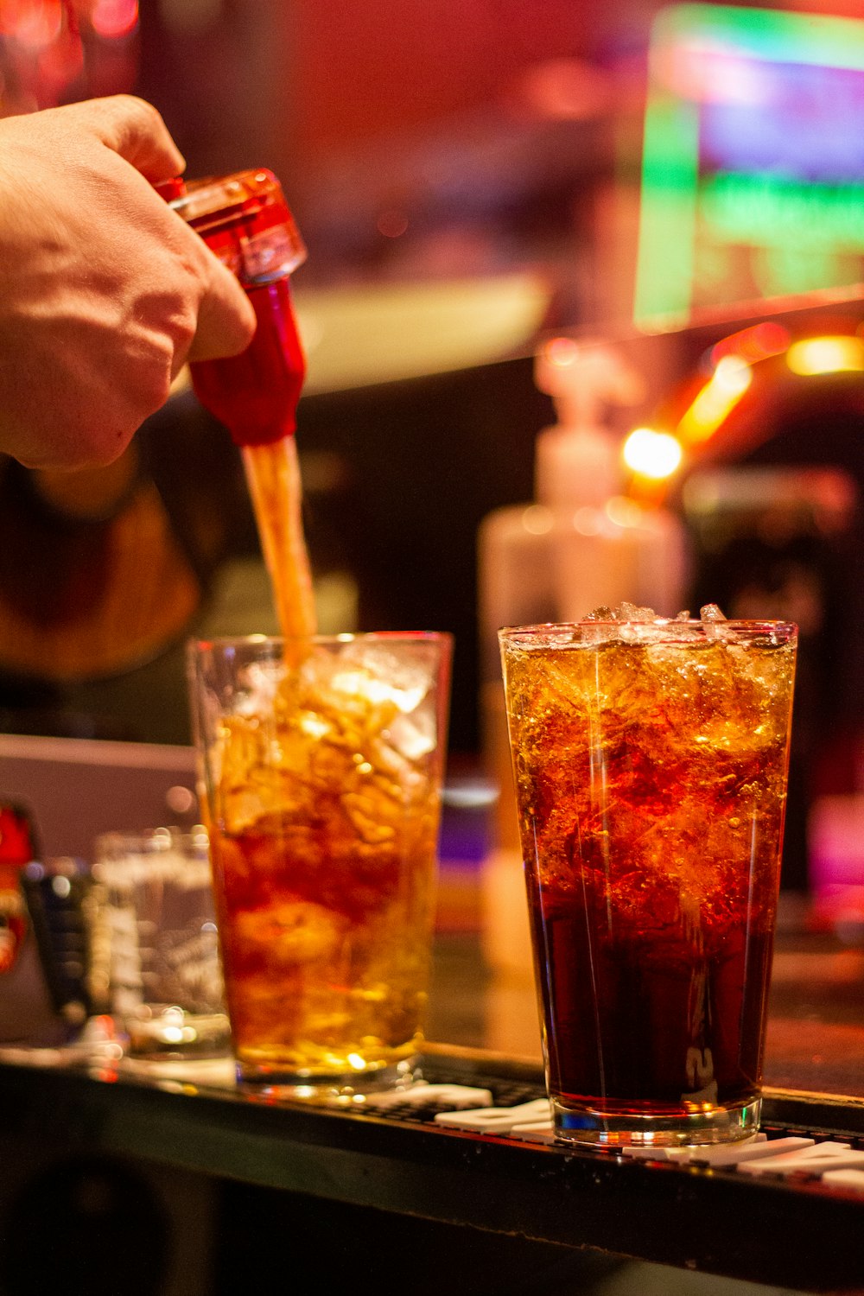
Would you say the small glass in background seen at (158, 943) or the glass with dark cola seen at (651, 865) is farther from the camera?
The small glass in background, I'd say.
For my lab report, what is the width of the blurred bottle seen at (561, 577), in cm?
I'd estimate 8.9 cm.
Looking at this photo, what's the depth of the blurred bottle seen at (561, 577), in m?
Somewhere near 0.961 m.
